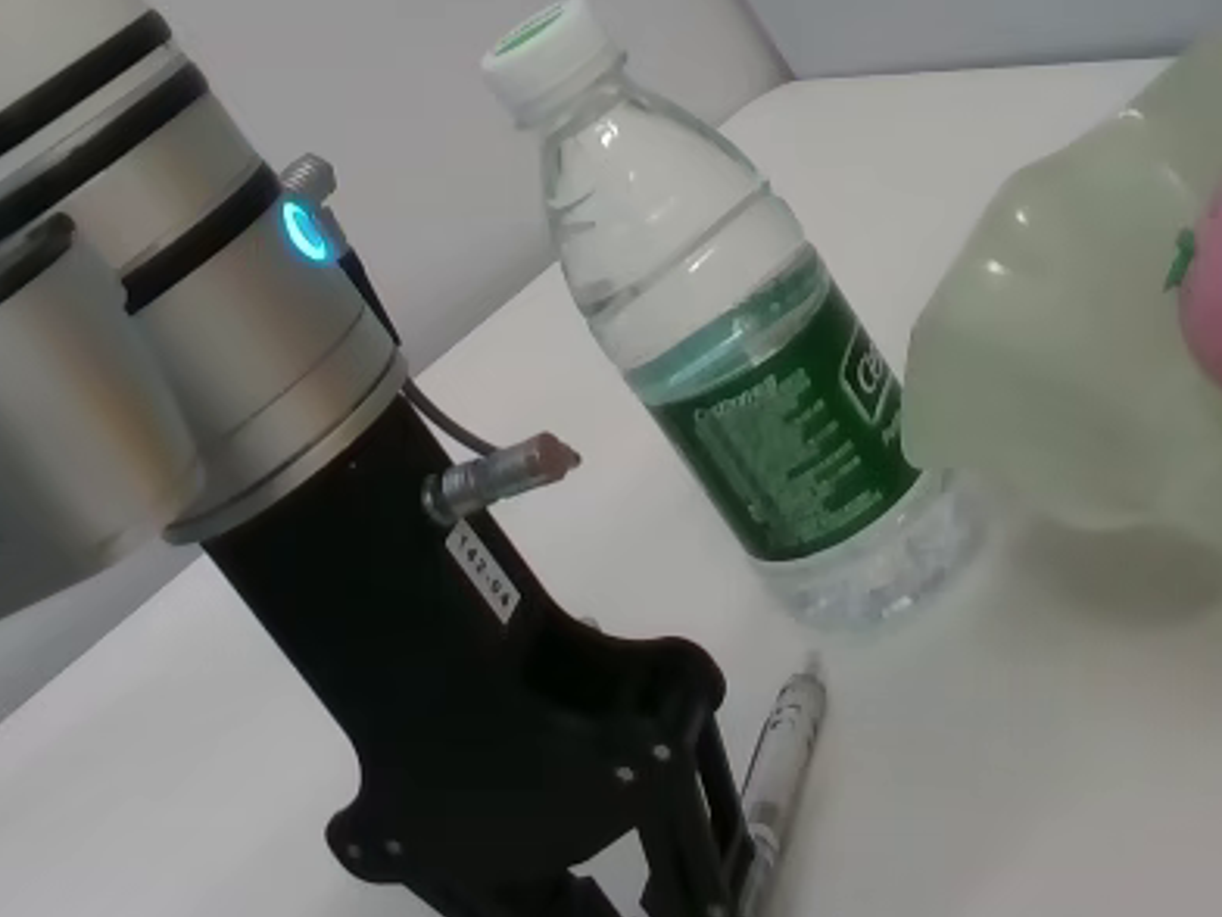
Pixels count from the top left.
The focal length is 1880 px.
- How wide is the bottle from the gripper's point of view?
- around 5.8 cm
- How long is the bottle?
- around 18.0 cm
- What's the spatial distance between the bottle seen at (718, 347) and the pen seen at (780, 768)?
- around 10.0 cm
